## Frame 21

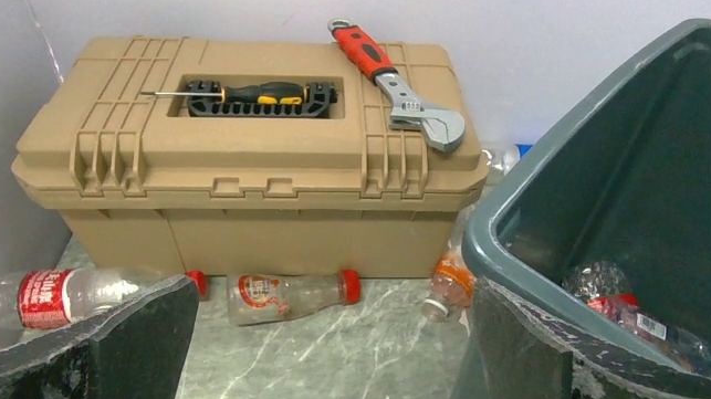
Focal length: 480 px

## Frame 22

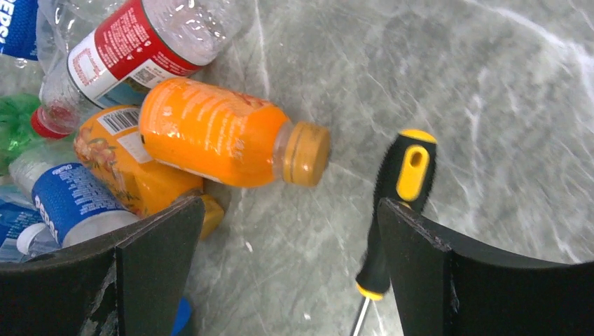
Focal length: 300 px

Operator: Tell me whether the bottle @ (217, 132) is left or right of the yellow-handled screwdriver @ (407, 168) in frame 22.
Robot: left
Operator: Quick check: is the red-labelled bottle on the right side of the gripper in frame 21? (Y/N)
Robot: N
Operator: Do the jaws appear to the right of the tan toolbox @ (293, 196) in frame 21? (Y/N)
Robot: Y
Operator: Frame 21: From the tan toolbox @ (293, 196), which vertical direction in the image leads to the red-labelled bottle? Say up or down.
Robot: down
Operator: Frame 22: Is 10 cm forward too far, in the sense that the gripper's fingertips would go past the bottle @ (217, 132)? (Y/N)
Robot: Y
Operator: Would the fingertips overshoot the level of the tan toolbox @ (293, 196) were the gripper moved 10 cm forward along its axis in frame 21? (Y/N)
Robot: N
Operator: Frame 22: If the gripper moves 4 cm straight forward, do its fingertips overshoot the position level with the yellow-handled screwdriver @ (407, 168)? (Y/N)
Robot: Y
